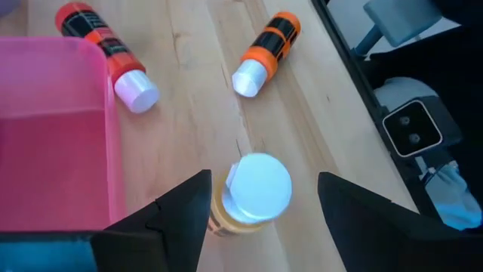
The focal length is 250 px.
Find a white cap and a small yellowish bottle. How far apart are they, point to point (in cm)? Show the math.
White cap: pixel (136, 91), depth ≈ 18.1 cm
Small yellowish bottle: pixel (250, 199), depth ≈ 9.5 cm
Gap across the image ≈ 10.1 cm
Depth gap = 18.1 - 9.5 = 8.6 cm
Distance = √(gap across the image² + depth gap²) = √(10.1² + 8.6²) = 13.3 cm
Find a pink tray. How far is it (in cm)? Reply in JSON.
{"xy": [63, 185], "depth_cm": 16.8}
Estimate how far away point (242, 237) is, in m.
0.181
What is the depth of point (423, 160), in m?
0.232
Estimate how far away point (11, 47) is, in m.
0.137
